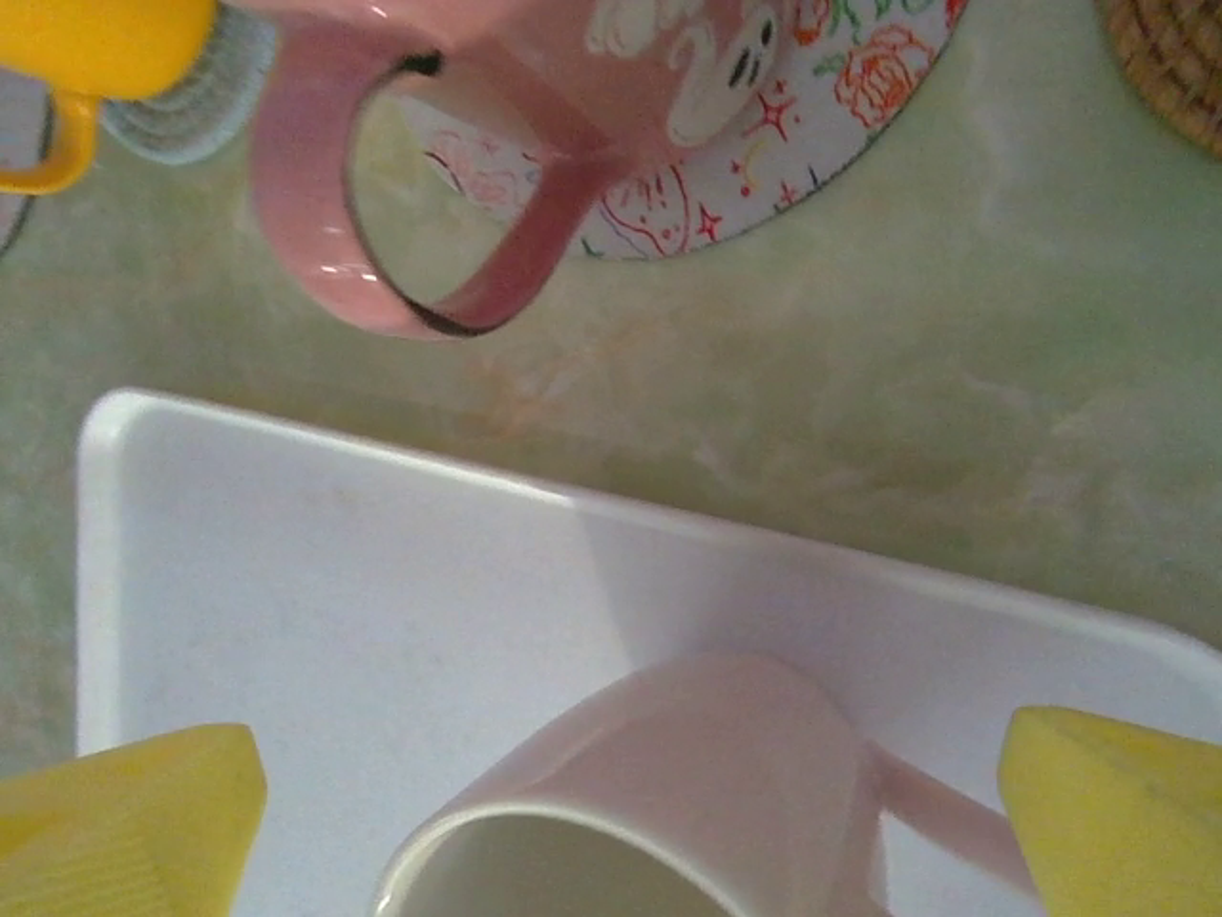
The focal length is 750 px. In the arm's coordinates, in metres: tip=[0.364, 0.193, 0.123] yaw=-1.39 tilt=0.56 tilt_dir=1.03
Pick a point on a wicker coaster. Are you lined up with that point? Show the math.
Wicker coaster: pixel (1165, 39)
Spot straight below the gripper: (803, 574)
Error right in the image ~ 0.072 m
Error up in the image ~ 0.113 m
Image right, in the arm's axes = (cos(yaw), sin(yaw)) = (cos(-1.39), sin(-1.39)) = (0.180, -0.984)
Image up, in the arm's axes = (-sin(yaw), cos(yaw)) = (0.984, 0.180)
Move = error right * image right + error up * image up = 0.072 * (0.180, -0.984) + 0.113 * (0.984, 0.180) = (0.124, -0.051) m
New position = tip + move = (0.364, 0.193) + (0.124, -0.051) = (0.488, 0.142) m
Length of the move = sqrt(0.124**2 + (-0.051)**2) = 0.134 m
Lined up (within 0.02 m)? 0.134 >= 0.02, so no
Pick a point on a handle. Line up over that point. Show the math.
Handle: pixel (329, 67)
Spot straight below the gripper: (803, 574)
Error right in the image ~ -0.039 m
Error up in the image ~ 0.088 m
Image right, in the arm's axes = (cos(yaw), sin(yaw)) = (cos(-1.39), sin(-1.39)) = (0.180, -0.984)
Image up, in the arm's axes = (-sin(yaw), cos(yaw)) = (0.984, 0.180)
Move = error right * image right + error up * image up = -0.039 * (0.180, -0.984) + 0.088 * (0.984, 0.180) = (0.080, 0.054) m
New position = tip + move = (0.364, 0.193) + (0.080, 0.054) = (0.444, 0.247) m
Length of the move = sqrt(0.080**2 + 0.054**2) = 0.097 m
Lined up to begin with (within 0.02 m)? 0.097 >= 0.02, so no
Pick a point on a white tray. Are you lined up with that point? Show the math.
White tray: pixel (392, 610)
Spot straight below the gripper: (803, 574)
Error right in the image ~ -0.134 m
Error up in the image ~ -0.022 m
Image right, in the arm's axes = (cos(yaw), sin(yaw)) = (cos(-1.39), sin(-1.39)) = (0.180, -0.984)
Image up, in the arm's axes = (-sin(yaw), cos(yaw)) = (0.984, 0.180)
Move = error right * image right + error up * image up = -0.134 * (0.180, -0.984) + (-0.022) * (0.984, 0.180) = (-0.046, 0.128) m
New position = tip + move = (0.364, 0.193) + (-0.046, 0.128) = (0.318, 0.321) m
Length of the move = sqrt((-0.046)**2 + 0.128**2) = 0.136 m
Lined up (within 0.02 m)? 0.136 >= 0.02, so no
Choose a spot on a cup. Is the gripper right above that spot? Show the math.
Cup: pixel (613, 86)
Spot straight below the gripper: (803, 574)
Error right in the image ~ -0.022 m
Error up in the image ~ 0.102 m
Image right, in the arm's axes = (cos(yaw), sin(yaw)) = (cos(-1.39), sin(-1.39)) = (0.180, -0.984)
Image up, in the arm's axes = (-sin(yaw), cos(yaw)) = (0.984, 0.180)
Move = error right * image right + error up * image up = -0.022 * (0.180, -0.984) + 0.102 * (0.984, 0.180) = (0.096, 0.040) m
New position = tip + move = (0.364, 0.193) + (0.096, 0.040) = (0.460, 0.233) m
Length of the move = sqrt(0.096**2 + 0.040**2) = 0.104 m
Lined up (within 0.02 m)? 0.104 >= 0.02, so no
